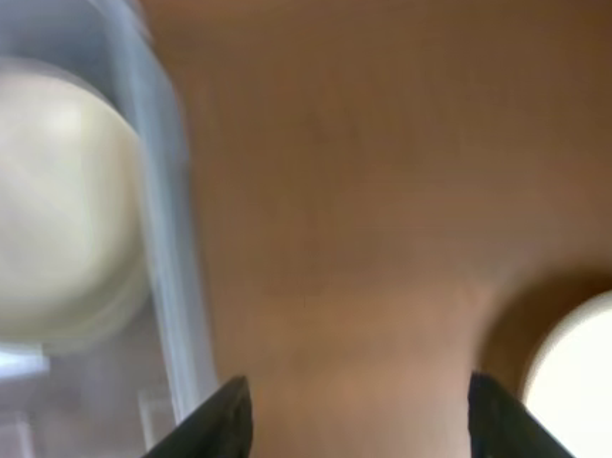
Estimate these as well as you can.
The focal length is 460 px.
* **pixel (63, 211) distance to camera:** 0.41m.
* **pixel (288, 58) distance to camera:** 0.41m.
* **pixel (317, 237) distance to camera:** 0.41m.
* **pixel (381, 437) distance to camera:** 0.40m.
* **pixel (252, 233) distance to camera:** 0.41m.
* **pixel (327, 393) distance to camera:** 0.40m.
